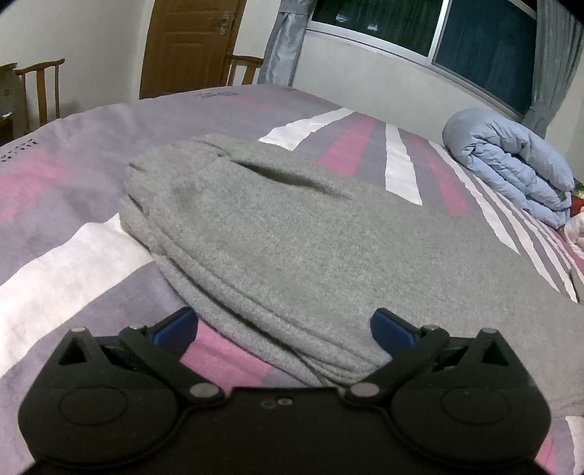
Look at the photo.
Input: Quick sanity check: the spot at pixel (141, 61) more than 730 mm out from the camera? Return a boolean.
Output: True
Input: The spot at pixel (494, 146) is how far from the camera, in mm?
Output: About 650 mm.
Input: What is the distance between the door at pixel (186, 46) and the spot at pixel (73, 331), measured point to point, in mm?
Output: About 2119 mm.
